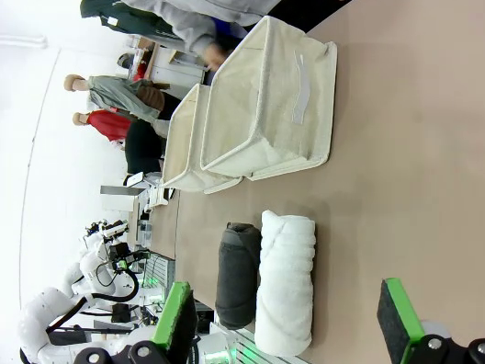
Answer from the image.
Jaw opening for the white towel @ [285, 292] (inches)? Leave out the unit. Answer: 3.0
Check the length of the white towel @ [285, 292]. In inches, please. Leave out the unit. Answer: 8.2
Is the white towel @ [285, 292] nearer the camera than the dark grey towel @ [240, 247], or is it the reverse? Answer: white towel
